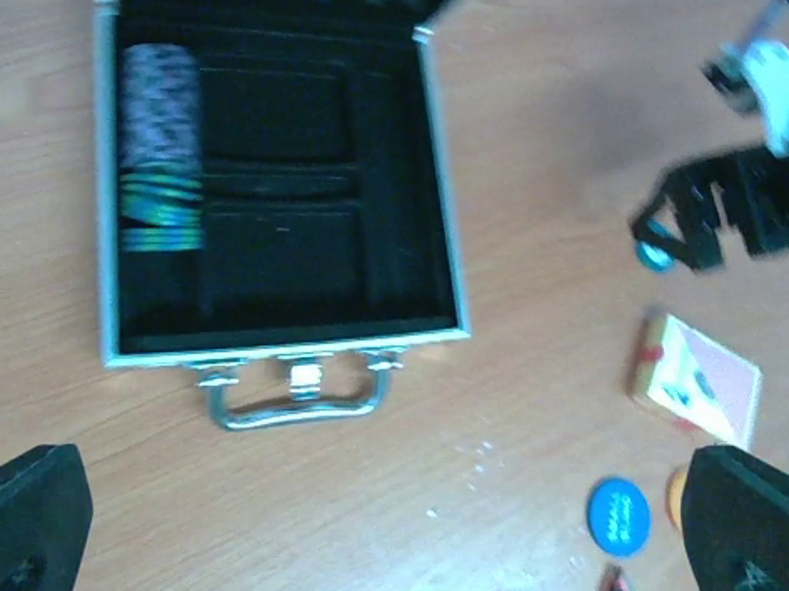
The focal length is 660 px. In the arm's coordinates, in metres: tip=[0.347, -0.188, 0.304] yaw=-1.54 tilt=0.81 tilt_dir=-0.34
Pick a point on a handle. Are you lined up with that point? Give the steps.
Handle: at (296, 398)
Spot straight below the gripper: (199, 462)
Gap right in the image: about 0.050 m
Gap up in the image: about 0.034 m
Image right, in the arm's axes = (cos(yaw), sin(yaw)) = (cos(-1.54), sin(-1.54)) = (0.031, -1.000)
Image up, in the arm's axes = (-sin(yaw), cos(yaw)) = (1.000, 0.031)
Move = gap right * image right + gap up * image up = 0.050 * (0.031, -1.000) + 0.034 * (1.000, 0.031) = (0.036, -0.049) m
New position = tip + move = (0.347, -0.188) + (0.036, -0.049) = (0.383, -0.237) m
Length of the move = sqrt(0.036^2 + (-0.049)^2) = 0.061 m
Lined up (within 0.02 m)? 0.061 >= 0.02, so no
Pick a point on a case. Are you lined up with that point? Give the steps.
Case: at (279, 329)
Spot straight below the gripper: (199, 462)
Gap right in the image: about 0.035 m
Gap up in the image: about 0.070 m
Image right, in the arm's axes = (cos(yaw), sin(yaw)) = (cos(-1.54), sin(-1.54)) = (0.031, -1.000)
Image up, in the arm's axes = (-sin(yaw), cos(yaw)) = (1.000, 0.031)
Move = gap right * image right + gap up * image up = 0.035 * (0.031, -1.000) + 0.070 * (1.000, 0.031) = (0.071, -0.033) m
New position = tip + move = (0.347, -0.188) + (0.071, -0.033) = (0.418, -0.221) m
Length of the move = sqrt(0.071^2 + (-0.033)^2) = 0.078 m
Lined up (within 0.02 m)? 0.078 >= 0.02, so no
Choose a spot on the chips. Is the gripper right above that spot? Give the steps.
Chips: at (162, 146)
Spot straight below the gripper: (199, 462)
Gap right in the image: about -0.036 m
Gap up in the image: about 0.163 m
Image right, in the arm's axes = (cos(yaw), sin(yaw)) = (cos(-1.54), sin(-1.54)) = (0.031, -1.000)
Image up, in the arm's axes = (-sin(yaw), cos(yaw)) = (1.000, 0.031)
Move = gap right * image right + gap up * image up = -0.036 * (0.031, -1.000) + 0.163 * (1.000, 0.031) = (0.162, 0.041) m
New position = tip + move = (0.347, -0.188) + (0.162, 0.041) = (0.509, -0.147) m
Length of the move = sqrt(0.162^2 + 0.041^2) = 0.167 m
Lined up (within 0.02 m)? 0.167 >= 0.02, so no
